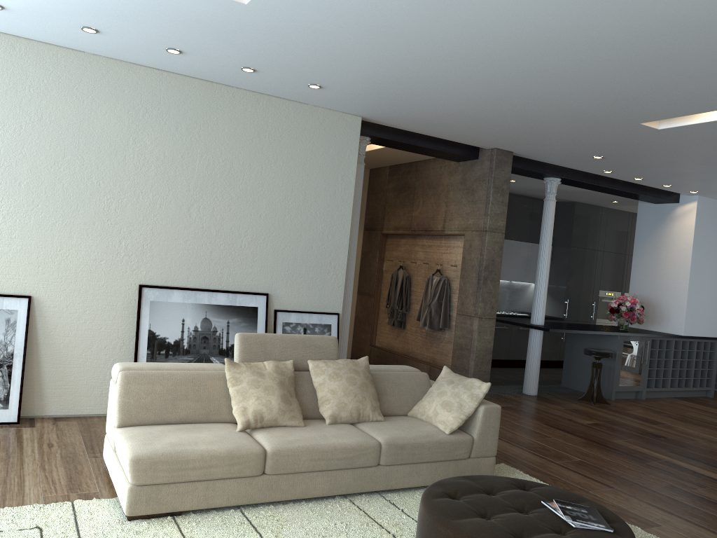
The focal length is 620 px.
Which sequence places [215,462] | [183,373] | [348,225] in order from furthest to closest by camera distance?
[348,225]
[183,373]
[215,462]

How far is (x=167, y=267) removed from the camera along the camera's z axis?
5471 mm

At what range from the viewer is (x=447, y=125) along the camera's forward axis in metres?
6.30

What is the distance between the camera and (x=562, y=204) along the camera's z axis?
11294 mm

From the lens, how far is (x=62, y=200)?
504cm

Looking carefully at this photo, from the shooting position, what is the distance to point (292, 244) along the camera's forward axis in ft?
19.8

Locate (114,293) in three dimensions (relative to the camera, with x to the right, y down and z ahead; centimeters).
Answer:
(-207, 20, 527)

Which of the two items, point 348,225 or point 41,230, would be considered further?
point 348,225

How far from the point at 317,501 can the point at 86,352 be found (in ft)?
8.35

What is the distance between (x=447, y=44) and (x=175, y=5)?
175 cm

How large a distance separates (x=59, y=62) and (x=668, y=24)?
4396mm

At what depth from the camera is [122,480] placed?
3416mm

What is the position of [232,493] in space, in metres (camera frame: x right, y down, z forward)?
(-0.72, 1.29, 3.56)

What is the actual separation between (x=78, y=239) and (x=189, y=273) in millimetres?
957

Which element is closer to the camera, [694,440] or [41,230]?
[41,230]

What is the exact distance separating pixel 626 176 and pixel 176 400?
659 centimetres

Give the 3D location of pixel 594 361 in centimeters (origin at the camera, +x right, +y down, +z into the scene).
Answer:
(334, 131, 876)

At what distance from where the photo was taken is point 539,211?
11183 mm

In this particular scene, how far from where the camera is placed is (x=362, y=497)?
13.0ft

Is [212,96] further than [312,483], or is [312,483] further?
[212,96]

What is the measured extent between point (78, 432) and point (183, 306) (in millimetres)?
1323

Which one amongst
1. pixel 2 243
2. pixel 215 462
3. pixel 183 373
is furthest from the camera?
pixel 2 243

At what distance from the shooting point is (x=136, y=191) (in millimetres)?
5307
